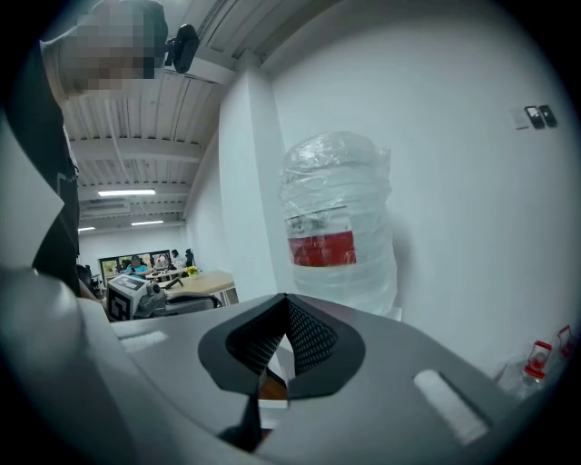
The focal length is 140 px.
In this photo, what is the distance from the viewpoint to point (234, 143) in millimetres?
809

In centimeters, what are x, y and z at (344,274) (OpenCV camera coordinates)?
(9.7, 8.1, 23.3)

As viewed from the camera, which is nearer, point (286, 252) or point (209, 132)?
point (286, 252)

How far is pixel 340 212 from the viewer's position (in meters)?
0.23

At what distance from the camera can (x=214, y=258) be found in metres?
1.97

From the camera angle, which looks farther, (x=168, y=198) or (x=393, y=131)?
(x=168, y=198)

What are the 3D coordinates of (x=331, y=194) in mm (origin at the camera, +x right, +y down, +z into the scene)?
(71, -62, 233)

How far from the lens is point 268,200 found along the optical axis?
64.9 cm

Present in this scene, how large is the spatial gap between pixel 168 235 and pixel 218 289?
163.58 inches

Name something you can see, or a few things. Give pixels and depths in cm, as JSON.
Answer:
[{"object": "bottle", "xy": [339, 232], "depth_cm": 23.4}]

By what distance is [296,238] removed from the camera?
0.961 feet

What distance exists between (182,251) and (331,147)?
525.1 centimetres

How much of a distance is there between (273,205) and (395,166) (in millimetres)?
561

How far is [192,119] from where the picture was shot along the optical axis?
1434mm

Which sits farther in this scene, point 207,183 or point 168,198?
point 168,198

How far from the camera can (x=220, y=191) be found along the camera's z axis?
1593 mm

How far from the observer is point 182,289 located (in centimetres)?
109.2

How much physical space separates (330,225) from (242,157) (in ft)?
2.42
